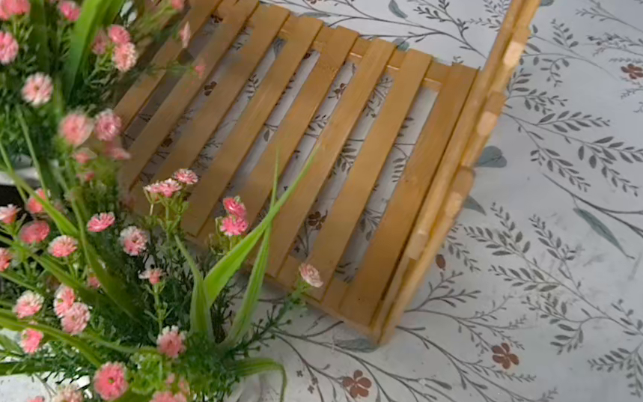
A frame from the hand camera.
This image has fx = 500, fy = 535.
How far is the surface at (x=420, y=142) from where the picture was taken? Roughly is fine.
15 inches
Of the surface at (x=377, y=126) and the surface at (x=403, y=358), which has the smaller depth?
the surface at (x=403, y=358)
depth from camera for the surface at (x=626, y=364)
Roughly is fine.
13 inches
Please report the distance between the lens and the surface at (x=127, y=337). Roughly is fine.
7 inches
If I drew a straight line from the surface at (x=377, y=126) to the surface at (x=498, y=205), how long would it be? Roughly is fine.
4 inches
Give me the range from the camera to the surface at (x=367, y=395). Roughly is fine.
12 inches
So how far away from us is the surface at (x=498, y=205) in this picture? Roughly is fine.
15 inches
